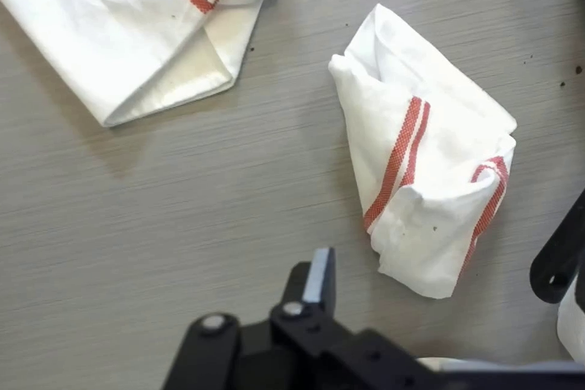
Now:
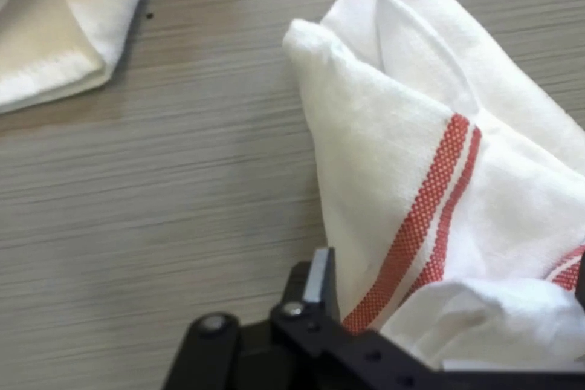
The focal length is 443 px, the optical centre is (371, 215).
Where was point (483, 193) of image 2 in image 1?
[435, 137]
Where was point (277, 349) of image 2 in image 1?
on the gripper
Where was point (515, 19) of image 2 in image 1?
[453, 38]
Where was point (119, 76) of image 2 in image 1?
[237, 83]
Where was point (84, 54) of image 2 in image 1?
[220, 73]
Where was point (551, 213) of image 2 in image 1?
[470, 145]
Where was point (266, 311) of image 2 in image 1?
[321, 213]
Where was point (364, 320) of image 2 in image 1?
[377, 205]
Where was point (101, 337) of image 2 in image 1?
[228, 233]
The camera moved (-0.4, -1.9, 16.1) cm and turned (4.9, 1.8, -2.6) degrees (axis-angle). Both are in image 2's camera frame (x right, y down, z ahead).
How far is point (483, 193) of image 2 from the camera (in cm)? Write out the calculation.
Same point in image 1: (435, 137)
Lens distortion: small
Without the rotation = (435, 137) rotated by (-4.9, -1.8, 2.6) degrees = (423, 178)
Shift in x = 423 - 483 = -60 px
Pixels from centre = 423 - 371 = 52 px
Depth = (focal length * move right - pixels from centre * move ahead) / shift = (443 * (-0.4) - 52 * 16.1) / (-60) = (-177.2 - 837.2) / (-60) = -1014.4 / (-60) = 16.9 cm
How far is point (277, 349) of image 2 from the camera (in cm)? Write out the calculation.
Same point in image 1: it moves with the camera, so can't triangulate
Depth ~ 10.9 cm
